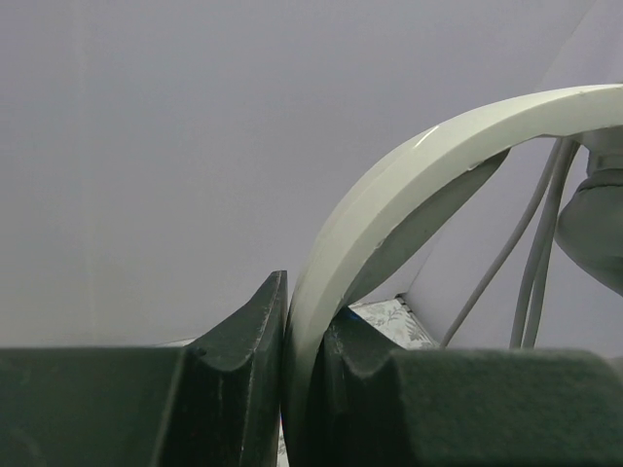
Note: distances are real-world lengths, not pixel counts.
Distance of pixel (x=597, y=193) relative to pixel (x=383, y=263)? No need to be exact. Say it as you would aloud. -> seven centimetres
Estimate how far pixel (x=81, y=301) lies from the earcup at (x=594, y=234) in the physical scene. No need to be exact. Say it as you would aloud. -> seventy-one centimetres
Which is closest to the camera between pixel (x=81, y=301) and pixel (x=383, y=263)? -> pixel (x=383, y=263)
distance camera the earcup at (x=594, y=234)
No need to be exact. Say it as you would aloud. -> twelve centimetres
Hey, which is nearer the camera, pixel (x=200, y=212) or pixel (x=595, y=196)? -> pixel (x=595, y=196)
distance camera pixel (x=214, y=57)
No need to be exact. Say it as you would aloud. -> fifty centimetres
